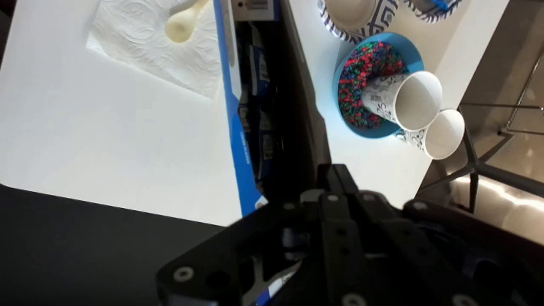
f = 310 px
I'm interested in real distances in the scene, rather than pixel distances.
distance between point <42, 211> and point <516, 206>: 263.8 centimeters
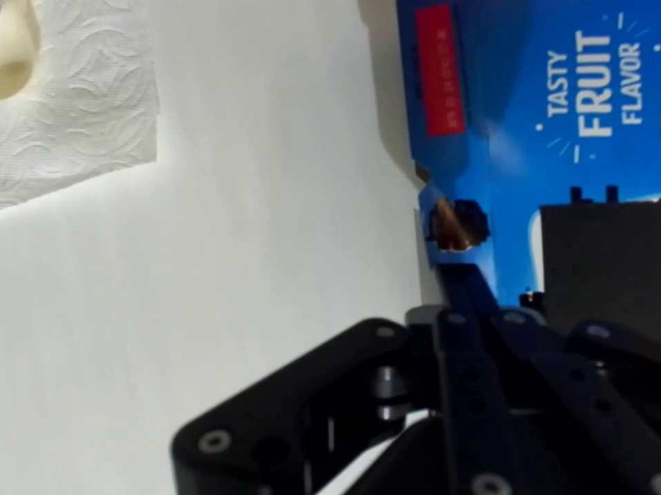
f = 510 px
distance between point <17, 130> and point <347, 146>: 19.0 centimeters
